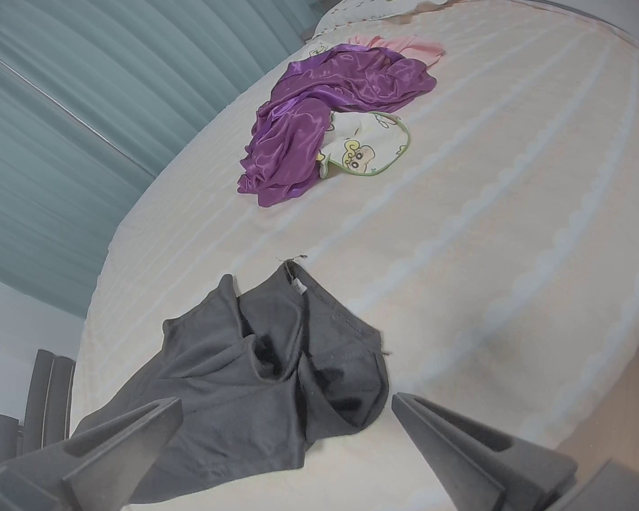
From where the picture was taken, the spot at pixel (102, 212) is about 120.6 cm away.
From where the picture was taken, the spot at pixel (175, 176) is about 77.6 cm away.
From where the picture was taken, the spot at pixel (98, 181) is about 109.0 cm away.
